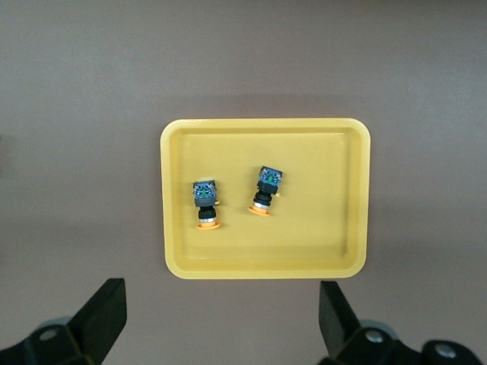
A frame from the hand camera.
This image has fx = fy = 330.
> What does the yellow tray measure across?
a: 12.2cm
b: 20.2cm
c: 33.4cm
d: 55.3cm
c
